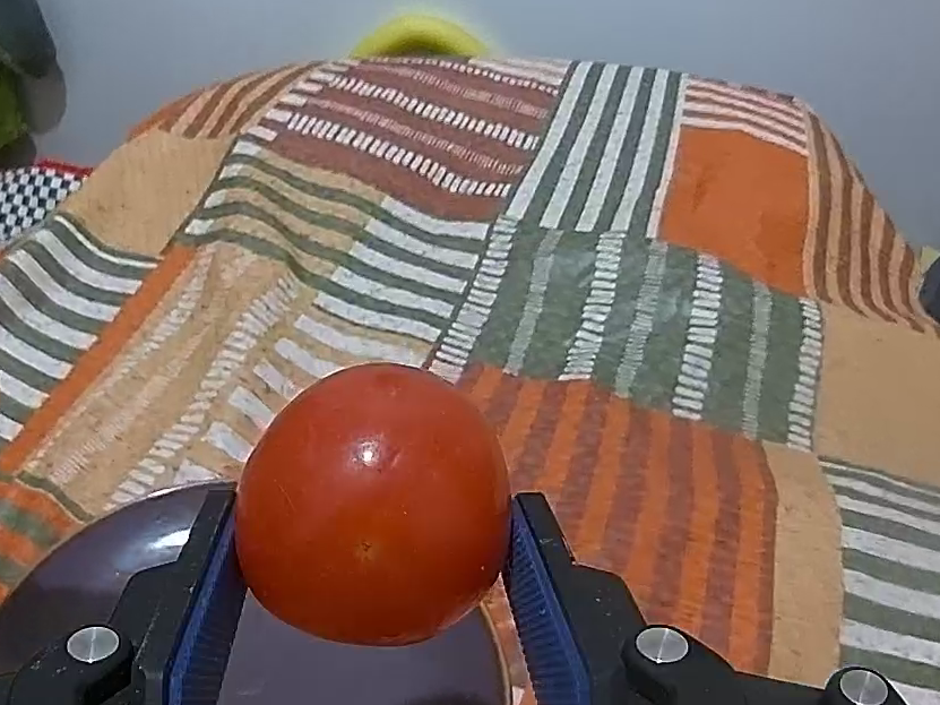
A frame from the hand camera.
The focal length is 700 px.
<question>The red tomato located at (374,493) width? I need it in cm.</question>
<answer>4.1</answer>
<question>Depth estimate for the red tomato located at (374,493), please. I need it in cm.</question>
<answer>9.4</answer>
